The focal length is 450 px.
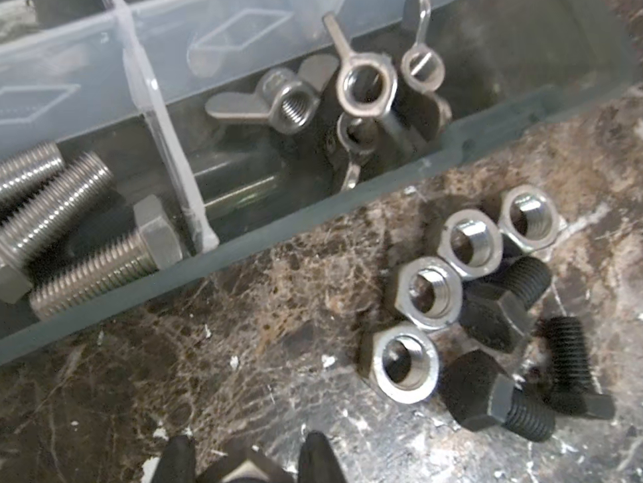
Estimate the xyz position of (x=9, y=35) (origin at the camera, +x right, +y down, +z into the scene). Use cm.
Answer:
(-11.9, -7.4, 14.9)

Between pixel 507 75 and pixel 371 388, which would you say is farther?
pixel 507 75

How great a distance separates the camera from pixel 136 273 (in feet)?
0.437

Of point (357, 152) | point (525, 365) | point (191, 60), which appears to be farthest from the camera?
point (525, 365)

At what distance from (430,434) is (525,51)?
141 mm

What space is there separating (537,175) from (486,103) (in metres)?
0.035

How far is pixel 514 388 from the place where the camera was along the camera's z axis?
16.9 centimetres

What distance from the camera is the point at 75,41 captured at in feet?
0.340

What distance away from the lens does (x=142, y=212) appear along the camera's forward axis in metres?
0.132

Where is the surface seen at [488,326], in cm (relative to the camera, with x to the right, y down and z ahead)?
(5.5, 2.7, 17.0)

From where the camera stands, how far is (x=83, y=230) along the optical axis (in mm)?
146

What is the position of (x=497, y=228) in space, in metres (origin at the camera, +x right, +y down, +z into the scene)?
(0.063, -0.005, 0.179)

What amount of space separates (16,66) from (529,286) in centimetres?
17.7

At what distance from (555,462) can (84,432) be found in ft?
0.546

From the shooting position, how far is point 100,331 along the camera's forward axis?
14.6 cm

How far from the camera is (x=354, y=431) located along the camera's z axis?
16.6 centimetres

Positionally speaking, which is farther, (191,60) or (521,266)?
(521,266)

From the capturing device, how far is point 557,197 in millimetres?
204

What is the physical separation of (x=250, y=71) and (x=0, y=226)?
10.2 centimetres

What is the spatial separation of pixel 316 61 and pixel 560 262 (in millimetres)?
123

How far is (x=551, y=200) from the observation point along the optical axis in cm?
20.3

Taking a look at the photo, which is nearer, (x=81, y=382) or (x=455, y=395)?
(x=81, y=382)

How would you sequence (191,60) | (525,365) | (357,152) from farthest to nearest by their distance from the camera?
(525,365)
(357,152)
(191,60)
